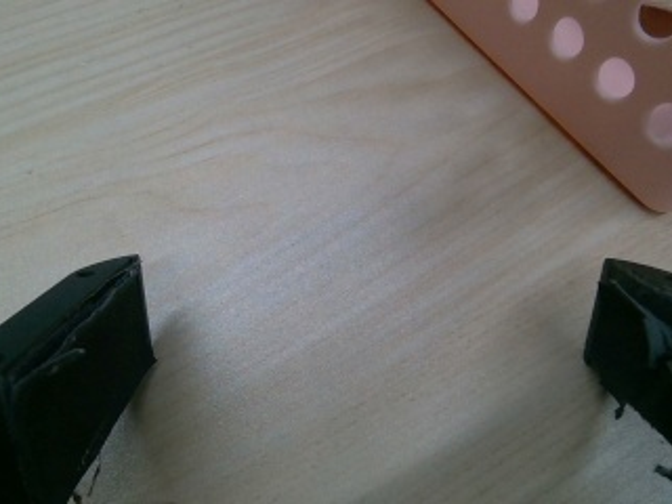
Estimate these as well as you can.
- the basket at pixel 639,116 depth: 10.5 centimeters
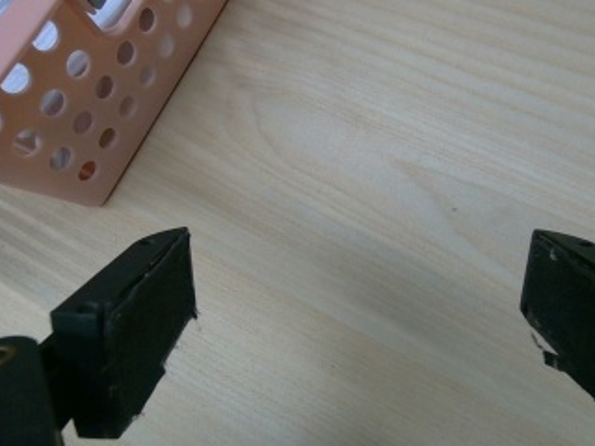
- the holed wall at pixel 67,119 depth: 14.0 centimeters
